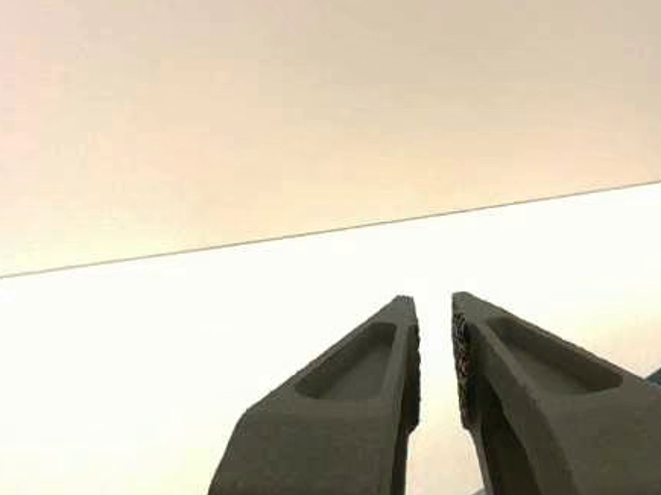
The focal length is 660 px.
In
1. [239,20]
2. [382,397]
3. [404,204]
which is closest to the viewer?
[382,397]

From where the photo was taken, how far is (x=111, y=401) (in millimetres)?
565

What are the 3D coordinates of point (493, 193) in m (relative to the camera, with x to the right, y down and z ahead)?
(0.179, -0.060, 0.707)

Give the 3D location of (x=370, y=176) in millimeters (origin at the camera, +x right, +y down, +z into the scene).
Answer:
(42, -73, 670)

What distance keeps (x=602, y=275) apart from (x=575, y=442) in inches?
23.49

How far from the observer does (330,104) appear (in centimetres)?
61.2

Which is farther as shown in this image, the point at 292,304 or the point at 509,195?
the point at 509,195

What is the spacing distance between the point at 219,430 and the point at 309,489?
483 mm

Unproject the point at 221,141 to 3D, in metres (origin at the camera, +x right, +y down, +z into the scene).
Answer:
(-0.100, -0.100, 0.621)

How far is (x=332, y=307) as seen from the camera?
24.49 inches

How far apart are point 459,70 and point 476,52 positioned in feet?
0.075

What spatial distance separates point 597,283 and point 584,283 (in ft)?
0.043

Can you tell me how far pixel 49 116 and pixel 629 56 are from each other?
0.547m

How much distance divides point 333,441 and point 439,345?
510 mm

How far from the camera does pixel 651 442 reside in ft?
0.243

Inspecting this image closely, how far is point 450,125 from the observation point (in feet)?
2.115

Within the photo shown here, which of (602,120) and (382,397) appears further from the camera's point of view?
(602,120)

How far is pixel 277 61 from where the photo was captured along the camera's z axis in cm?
57.8

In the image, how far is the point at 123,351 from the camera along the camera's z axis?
602 mm

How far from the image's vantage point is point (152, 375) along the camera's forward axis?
1.904 feet

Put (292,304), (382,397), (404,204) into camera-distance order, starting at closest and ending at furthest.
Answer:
(382,397)
(292,304)
(404,204)

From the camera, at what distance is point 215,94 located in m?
0.591
